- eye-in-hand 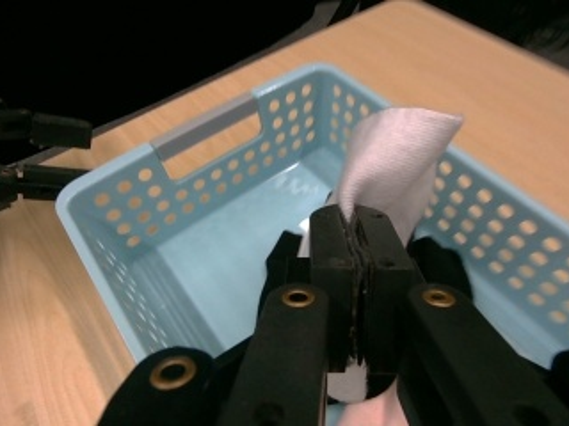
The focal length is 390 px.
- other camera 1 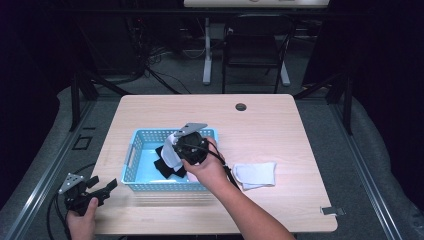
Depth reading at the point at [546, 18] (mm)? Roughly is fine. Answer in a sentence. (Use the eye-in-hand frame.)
The camera is 1455 mm from the point at [546, 18].
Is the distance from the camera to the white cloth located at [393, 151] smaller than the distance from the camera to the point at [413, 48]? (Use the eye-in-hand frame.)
yes
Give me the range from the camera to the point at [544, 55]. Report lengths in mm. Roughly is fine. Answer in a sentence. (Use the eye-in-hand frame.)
The depth is 1393 mm.
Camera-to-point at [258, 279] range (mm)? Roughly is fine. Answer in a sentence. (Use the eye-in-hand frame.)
I'd estimate 282 mm.
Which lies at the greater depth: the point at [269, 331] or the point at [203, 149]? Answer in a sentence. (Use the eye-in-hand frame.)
I think the point at [203, 149].
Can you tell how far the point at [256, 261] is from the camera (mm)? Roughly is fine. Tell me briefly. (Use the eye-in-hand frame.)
About 290 mm from the camera.
